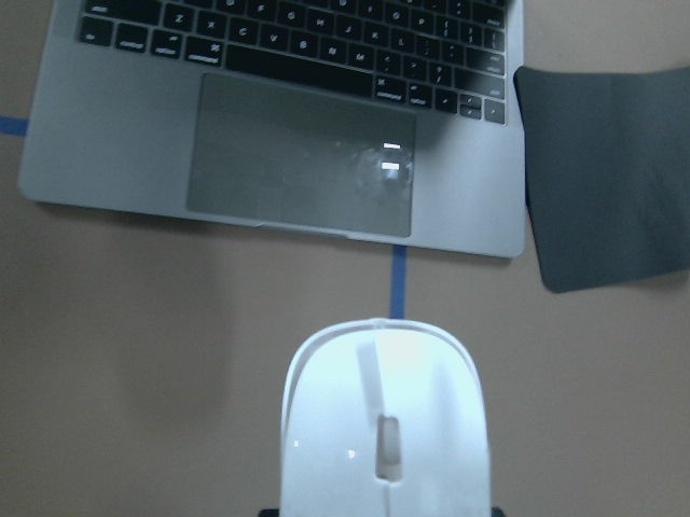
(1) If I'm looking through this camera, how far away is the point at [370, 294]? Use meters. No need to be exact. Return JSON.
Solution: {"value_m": 0.31}
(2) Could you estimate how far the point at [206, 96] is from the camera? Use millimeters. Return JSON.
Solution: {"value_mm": 298}
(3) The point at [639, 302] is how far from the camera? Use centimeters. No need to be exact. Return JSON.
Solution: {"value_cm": 37}
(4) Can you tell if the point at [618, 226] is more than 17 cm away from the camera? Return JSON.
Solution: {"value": true}
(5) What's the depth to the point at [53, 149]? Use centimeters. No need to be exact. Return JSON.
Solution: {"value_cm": 27}
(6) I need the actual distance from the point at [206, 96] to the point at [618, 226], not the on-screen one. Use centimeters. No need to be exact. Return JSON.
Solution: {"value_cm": 31}
